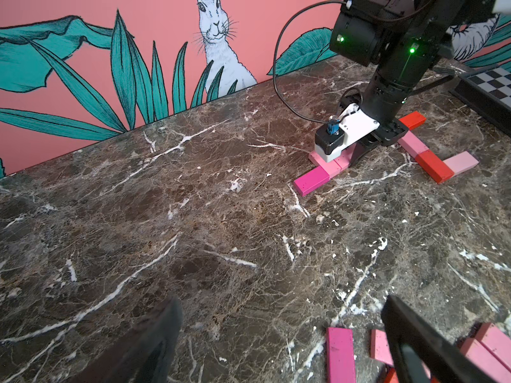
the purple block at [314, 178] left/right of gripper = Right
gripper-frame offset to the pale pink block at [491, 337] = 9.9 in right, 7.0 in down and 3.5 in forward
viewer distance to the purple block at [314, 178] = 15.0 in
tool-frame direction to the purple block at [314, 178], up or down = Down
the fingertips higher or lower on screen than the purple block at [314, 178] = Lower
